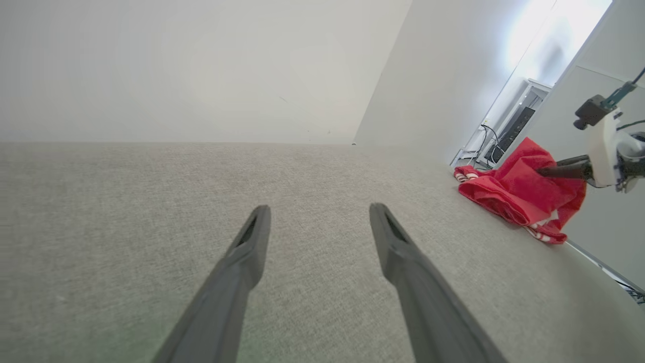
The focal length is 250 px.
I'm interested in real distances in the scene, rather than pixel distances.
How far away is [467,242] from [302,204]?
0.19m

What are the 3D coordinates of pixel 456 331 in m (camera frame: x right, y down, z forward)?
(0.031, 0.032, 0.056)

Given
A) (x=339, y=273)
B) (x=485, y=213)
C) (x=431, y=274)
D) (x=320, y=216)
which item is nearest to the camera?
(x=431, y=274)

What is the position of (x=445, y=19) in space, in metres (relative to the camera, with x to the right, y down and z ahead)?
(0.373, -0.524, 0.728)

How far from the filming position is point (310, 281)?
158 millimetres

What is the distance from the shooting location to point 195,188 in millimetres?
196

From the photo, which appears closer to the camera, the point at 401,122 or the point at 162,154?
the point at 162,154

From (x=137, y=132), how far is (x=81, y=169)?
0.24 meters

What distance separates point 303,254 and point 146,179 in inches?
5.36

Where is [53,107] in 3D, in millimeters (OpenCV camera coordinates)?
(-347, -110, 298)

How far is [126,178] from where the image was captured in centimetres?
18.3

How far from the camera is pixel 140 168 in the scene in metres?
0.20

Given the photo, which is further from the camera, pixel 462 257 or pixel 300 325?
pixel 462 257

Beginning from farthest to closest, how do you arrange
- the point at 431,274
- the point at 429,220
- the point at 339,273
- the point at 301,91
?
the point at 301,91 → the point at 429,220 → the point at 339,273 → the point at 431,274

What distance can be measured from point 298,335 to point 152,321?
0.228ft

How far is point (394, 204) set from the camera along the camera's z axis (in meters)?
0.28

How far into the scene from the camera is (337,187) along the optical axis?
0.887 feet

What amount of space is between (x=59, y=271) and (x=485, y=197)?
45.4 centimetres

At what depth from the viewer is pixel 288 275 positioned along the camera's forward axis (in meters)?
0.15

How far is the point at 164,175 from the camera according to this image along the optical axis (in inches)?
7.86

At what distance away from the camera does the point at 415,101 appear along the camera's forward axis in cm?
87.9

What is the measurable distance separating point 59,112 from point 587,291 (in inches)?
28.52
